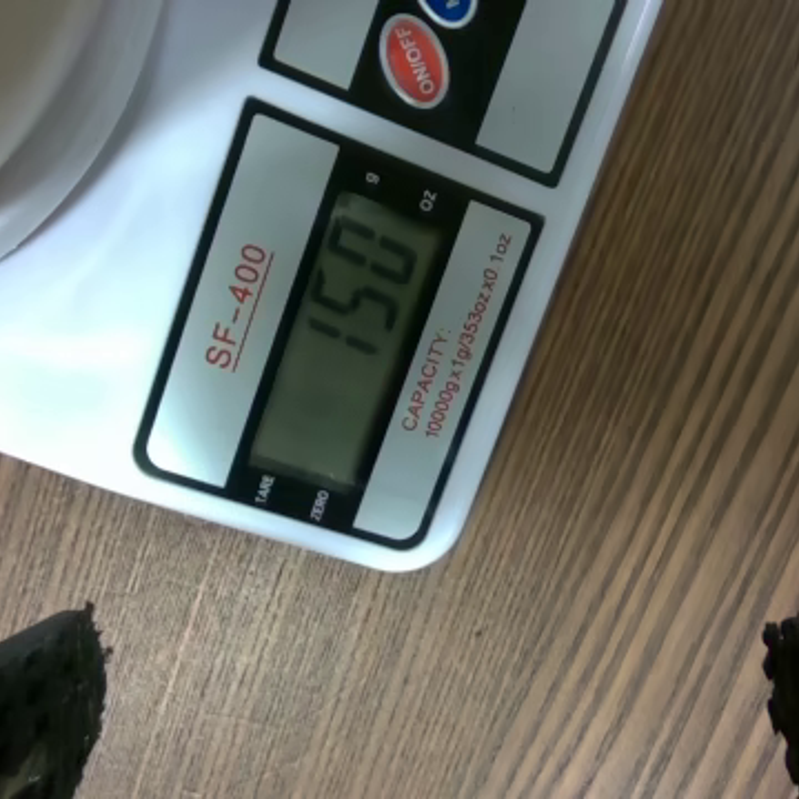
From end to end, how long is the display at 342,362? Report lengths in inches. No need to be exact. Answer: 2 in
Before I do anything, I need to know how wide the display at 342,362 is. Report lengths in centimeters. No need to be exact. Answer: 2 cm
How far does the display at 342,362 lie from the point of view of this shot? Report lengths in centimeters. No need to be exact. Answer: 13 cm
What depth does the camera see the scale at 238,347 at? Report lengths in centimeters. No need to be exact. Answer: 13 cm
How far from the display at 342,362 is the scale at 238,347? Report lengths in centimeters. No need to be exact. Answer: 2 cm
